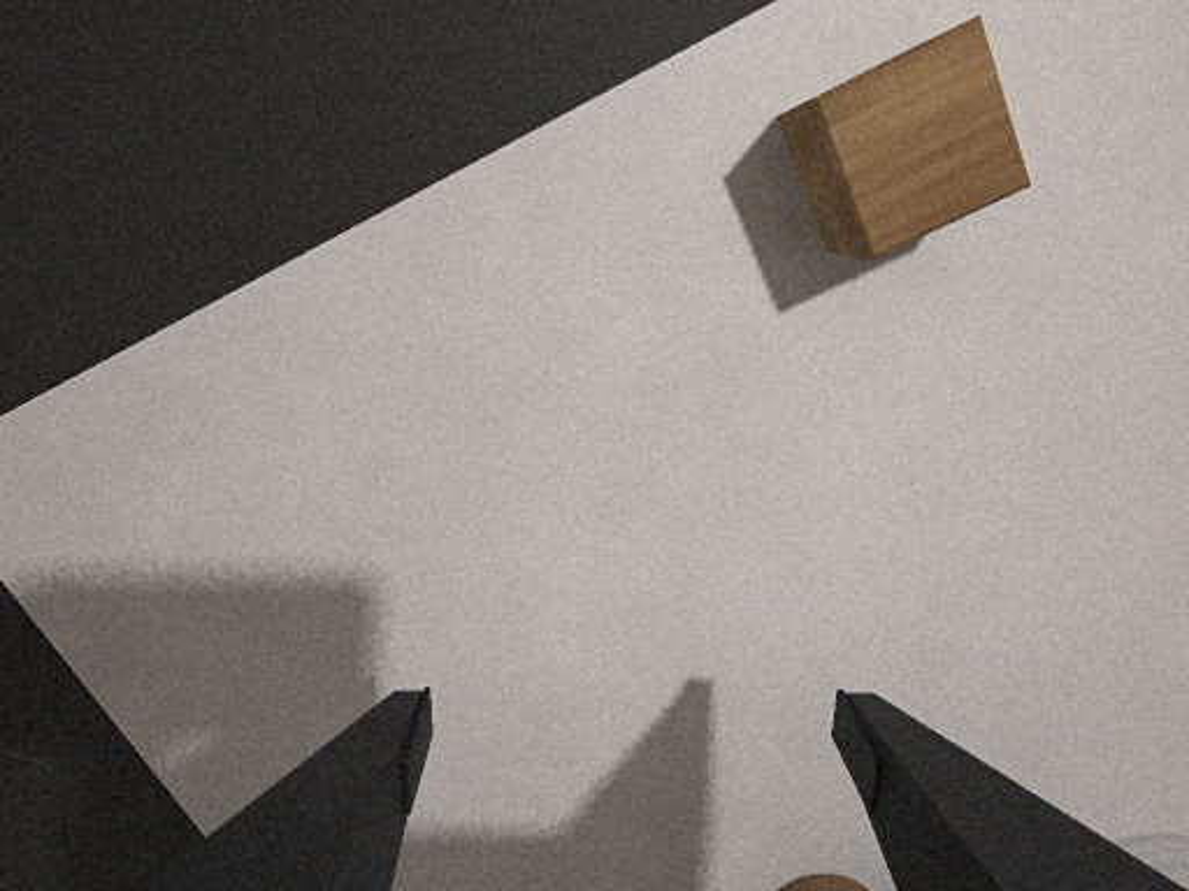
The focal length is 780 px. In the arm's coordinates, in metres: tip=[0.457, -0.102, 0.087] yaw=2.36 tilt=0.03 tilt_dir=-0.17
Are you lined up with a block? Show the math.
Block: at (906, 145)
Where the gripper would land: (625, 570)
Gap right in the picture: about 0.042 m
Gap up in the picture: about 0.090 m
Picture right, in the arm's axes = (cos(yaw), sin(yaw)) = (cos(2.36), sin(2.36)) = (-0.710, 0.704)
Picture up, in the arm's axes = (-sin(yaw), cos(yaw)) = (-0.704, -0.710)
Move = gap right * picture right + gap up * picture up = 0.042 * (-0.710, 0.704) + 0.090 * (-0.704, -0.710) = (-0.093, -0.034) m
New position = tip + move = (0.457, -0.102) + (-0.093, -0.034) = (0.364, -0.136) m
Distance to move = sqrt((-0.093)^2 + (-0.034)^2) = 0.099 m
Lined up (within 0.02 m)? 0.099 >= 0.02, so no
